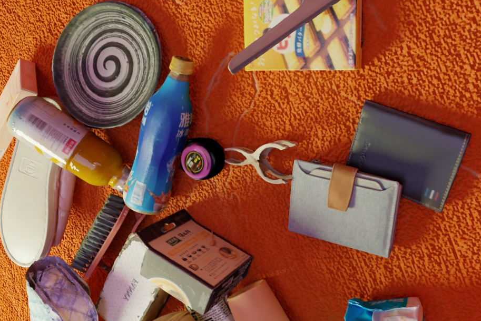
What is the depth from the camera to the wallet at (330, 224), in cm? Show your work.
Opposite edges: (290, 196), (396, 220)
Real span across the line of sight ≈ 13.0 cm
Apparent span = √((396 - 290)² + (220 - 196)²) = 109 px
Focal length ≈ 480 px
Distance from the camera = focal length · real span / apparent span = 480 · 13.0 / 109 = 57.2 cm
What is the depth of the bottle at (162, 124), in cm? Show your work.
Opposite edges: (184, 57), (140, 213)
Real span across the line of sight ≈ 22.0 cm
Apparent span = √((184 - 140)² + (213 - 57)²) = 162 px
Distance from the camera = focal length · real span / apparent span = 480 · 22.0 / 162 = 65.2 cm
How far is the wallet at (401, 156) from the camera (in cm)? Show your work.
Opposite edges: (354, 133), (457, 172)
Real span across the line of sight ≈ 12.6 cm
Apparent span = √((457 - 354)² + (172 - 133)²) = 110 px
Distance from the camera = focal length · real span / apparent span = 480 · 12.6 / 110 = 55.0 cm
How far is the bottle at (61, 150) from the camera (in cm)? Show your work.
Opposite edges: (15, 107), (126, 180)
Real span across the line of sight ≈ 19.4 cm
Apparent span = √((126 - 15)² + (180 - 107)²) = 133 px
Distance from the camera = focal length · real span / apparent span = 480 · 19.4 / 133 = 70.0 cm
